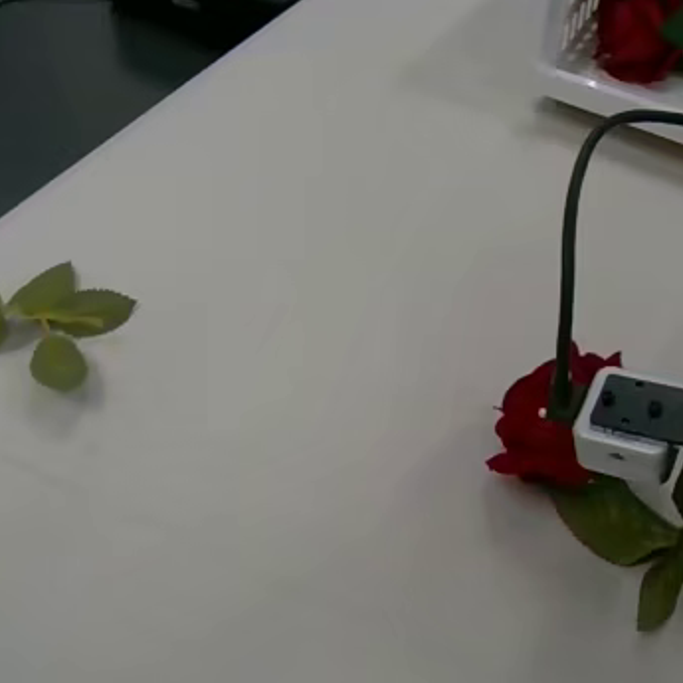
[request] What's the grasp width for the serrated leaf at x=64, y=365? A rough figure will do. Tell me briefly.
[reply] Somewhere near 30 mm.
